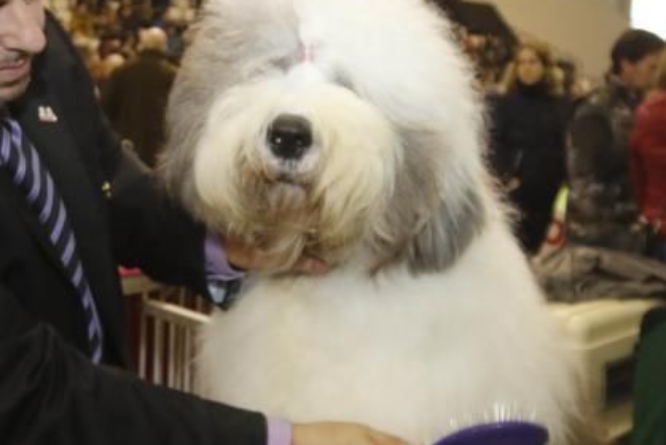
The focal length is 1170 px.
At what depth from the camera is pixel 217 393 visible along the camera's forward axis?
1488mm

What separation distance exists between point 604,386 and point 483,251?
2.83m

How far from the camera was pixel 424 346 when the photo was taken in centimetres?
137

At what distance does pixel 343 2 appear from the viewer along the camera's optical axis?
4.51 ft

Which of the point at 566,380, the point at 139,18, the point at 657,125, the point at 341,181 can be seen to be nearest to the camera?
the point at 341,181

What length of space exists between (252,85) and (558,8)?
1845 cm

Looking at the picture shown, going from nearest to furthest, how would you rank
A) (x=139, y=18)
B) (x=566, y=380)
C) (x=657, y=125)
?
(x=566, y=380) → (x=657, y=125) → (x=139, y=18)

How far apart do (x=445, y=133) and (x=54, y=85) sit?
0.57 metres

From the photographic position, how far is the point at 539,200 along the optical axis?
543 centimetres

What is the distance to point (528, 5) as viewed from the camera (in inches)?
729

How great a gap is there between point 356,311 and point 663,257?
3.24 meters

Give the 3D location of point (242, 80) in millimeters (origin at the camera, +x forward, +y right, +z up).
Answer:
(1387, -107, 167)

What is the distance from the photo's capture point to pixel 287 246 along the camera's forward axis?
1361mm

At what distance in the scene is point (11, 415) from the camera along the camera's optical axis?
1216 mm

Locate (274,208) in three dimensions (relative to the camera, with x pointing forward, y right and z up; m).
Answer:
(1.31, -0.07, 0.02)

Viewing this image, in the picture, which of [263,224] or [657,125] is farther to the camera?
[657,125]

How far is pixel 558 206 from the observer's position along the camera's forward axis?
5807mm

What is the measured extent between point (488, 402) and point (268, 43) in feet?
1.63

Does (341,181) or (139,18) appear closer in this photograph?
(341,181)

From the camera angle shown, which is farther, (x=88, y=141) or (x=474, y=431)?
(x=88, y=141)

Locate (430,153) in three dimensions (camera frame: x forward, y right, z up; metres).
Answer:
(1.37, 0.11, 0.08)

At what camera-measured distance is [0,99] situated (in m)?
1.33

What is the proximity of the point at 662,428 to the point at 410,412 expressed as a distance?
254cm
